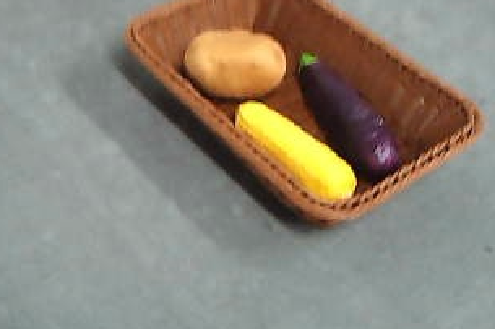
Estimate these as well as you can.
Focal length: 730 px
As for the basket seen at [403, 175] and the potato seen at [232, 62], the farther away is the potato.
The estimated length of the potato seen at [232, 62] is 98 mm.
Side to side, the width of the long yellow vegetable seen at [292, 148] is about 35 mm.
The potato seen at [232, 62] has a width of 67 mm.
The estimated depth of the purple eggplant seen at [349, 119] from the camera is 647 mm.
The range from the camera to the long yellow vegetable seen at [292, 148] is 596 mm.
